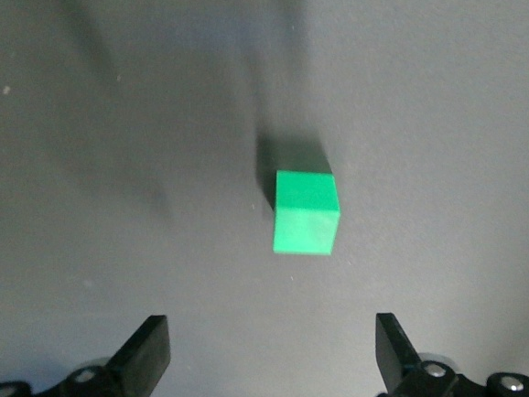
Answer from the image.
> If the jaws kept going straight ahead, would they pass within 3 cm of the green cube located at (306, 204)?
nope
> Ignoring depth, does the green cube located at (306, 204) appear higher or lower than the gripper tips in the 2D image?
higher
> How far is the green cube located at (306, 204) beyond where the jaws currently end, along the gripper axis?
approximately 0.037 m
